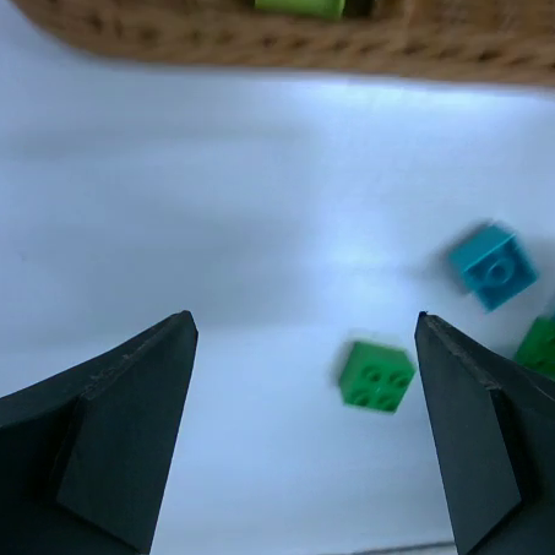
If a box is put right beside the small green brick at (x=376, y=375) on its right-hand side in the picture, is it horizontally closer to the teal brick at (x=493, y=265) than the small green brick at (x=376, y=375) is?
yes
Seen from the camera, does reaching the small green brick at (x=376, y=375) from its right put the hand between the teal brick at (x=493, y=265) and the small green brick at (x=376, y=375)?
yes
